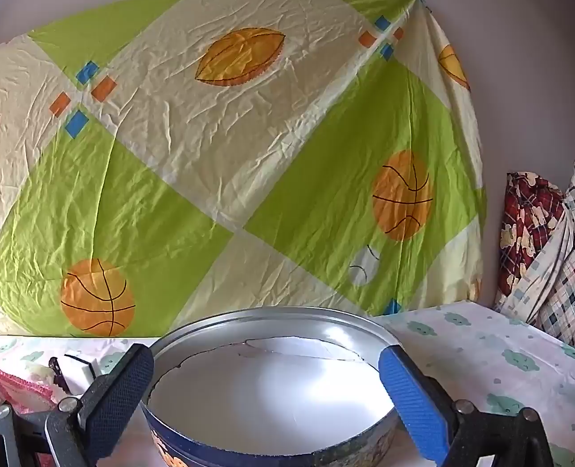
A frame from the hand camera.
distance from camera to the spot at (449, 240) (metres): 0.483
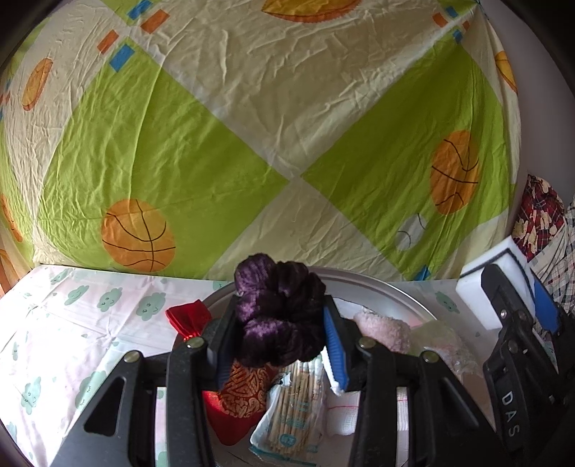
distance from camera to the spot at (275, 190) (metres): 0.291
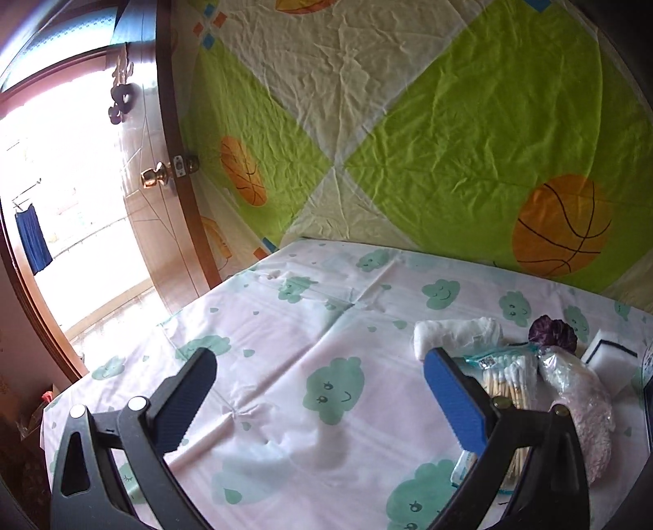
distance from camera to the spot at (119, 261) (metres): 2.056
